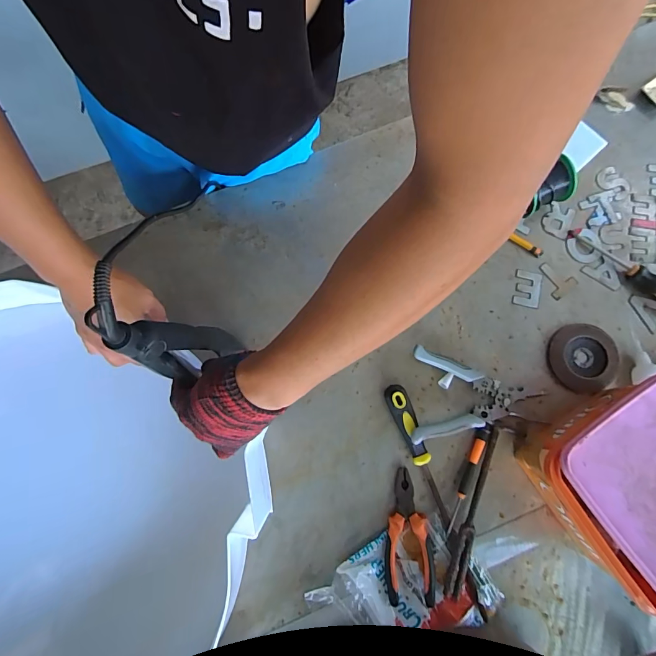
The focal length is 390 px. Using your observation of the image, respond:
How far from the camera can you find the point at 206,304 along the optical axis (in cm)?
56.8

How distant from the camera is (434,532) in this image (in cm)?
50.5

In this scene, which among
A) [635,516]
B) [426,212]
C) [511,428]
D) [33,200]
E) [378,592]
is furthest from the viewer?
[511,428]

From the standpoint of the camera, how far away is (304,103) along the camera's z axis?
13.27 inches

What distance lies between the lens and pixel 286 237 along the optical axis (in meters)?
0.587

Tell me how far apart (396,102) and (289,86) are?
4.432ft

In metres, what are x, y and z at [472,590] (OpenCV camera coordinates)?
(0.182, 0.331, 0.490)

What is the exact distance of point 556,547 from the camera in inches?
20.12

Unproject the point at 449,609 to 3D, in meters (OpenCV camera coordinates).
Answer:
(0.150, 0.348, 0.481)

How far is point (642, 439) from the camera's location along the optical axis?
41.8 cm

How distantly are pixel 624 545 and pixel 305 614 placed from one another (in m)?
0.367

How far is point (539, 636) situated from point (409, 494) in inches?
9.35

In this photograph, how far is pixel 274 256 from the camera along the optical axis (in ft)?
1.914

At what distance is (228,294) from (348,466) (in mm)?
295

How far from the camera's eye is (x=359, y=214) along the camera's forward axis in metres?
0.586

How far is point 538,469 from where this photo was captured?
1.547 feet

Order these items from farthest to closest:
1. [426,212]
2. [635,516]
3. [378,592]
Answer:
[378,592] > [635,516] > [426,212]

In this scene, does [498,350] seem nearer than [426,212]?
No

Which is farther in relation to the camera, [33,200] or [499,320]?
[499,320]

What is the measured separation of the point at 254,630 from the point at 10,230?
521 mm

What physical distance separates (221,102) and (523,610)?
0.670 metres

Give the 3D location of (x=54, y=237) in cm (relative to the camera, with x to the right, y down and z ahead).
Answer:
(-25.5, -8.4, 36.3)

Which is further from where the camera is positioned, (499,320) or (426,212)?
(499,320)
